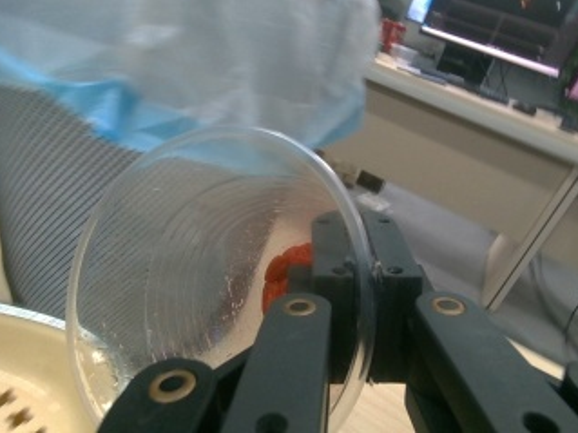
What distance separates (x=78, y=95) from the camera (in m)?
0.148

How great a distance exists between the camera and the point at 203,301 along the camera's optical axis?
166 mm

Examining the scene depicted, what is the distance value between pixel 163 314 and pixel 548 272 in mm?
2156

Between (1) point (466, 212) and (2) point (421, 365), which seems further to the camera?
(1) point (466, 212)

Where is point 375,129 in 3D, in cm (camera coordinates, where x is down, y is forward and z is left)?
(-35.2, 157.6, -35.4)

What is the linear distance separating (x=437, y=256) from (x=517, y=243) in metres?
0.464

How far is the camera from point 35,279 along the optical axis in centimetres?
25.4

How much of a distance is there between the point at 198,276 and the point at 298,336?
0.110 meters

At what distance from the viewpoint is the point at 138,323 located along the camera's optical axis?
155 millimetres

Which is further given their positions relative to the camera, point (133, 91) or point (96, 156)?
point (96, 156)

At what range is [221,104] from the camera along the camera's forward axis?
172mm

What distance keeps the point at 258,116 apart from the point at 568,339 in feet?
6.188

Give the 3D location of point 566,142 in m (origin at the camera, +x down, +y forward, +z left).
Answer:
(-0.248, 1.250, -0.925)

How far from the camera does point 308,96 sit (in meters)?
0.193

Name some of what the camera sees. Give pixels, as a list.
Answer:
- clear plastic cup (202, 270)

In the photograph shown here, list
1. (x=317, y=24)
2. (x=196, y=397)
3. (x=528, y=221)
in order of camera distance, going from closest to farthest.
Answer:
1. (x=196, y=397)
2. (x=317, y=24)
3. (x=528, y=221)

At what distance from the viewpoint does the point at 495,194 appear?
4.725 ft

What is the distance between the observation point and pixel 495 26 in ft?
5.183
